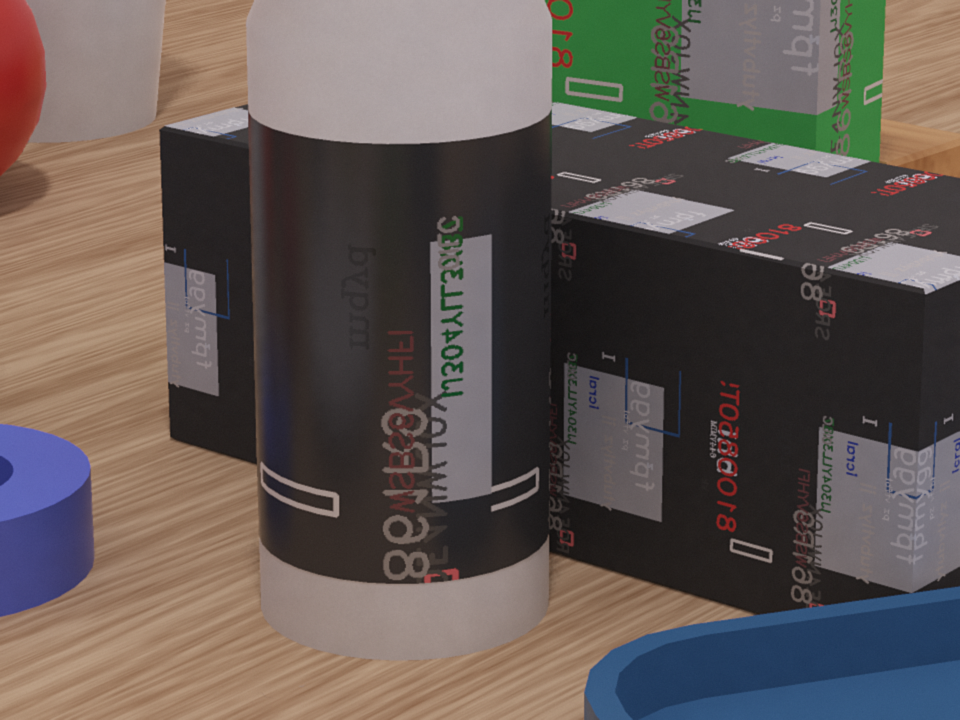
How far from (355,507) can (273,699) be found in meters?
0.04

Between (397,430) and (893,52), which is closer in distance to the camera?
(397,430)

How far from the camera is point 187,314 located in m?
0.66

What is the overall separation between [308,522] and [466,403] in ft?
0.12

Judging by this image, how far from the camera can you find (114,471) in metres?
0.66

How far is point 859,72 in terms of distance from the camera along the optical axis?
72.5cm

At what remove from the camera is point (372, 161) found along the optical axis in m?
0.53

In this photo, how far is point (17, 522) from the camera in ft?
1.90

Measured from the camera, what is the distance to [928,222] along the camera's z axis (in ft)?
1.91

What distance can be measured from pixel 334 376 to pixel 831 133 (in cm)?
20.8

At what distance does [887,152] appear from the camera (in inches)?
30.76

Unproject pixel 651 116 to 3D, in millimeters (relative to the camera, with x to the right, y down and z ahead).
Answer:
(41, -58, 731)

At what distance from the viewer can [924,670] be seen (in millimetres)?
550

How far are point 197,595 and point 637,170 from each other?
0.12 m

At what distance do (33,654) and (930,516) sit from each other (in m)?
0.17

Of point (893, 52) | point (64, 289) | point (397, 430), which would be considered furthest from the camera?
point (893, 52)

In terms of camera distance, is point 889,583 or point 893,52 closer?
point 889,583

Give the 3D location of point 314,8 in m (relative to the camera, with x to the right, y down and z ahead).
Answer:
(-0.028, -0.060, 0.532)

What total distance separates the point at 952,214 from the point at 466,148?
0.10 meters

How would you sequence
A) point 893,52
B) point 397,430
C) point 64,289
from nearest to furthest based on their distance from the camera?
1. point 397,430
2. point 64,289
3. point 893,52

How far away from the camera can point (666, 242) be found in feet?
1.88

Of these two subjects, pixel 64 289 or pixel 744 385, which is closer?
pixel 744 385

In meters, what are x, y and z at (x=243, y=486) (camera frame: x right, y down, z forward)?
(-0.050, 0.026, 0.648)
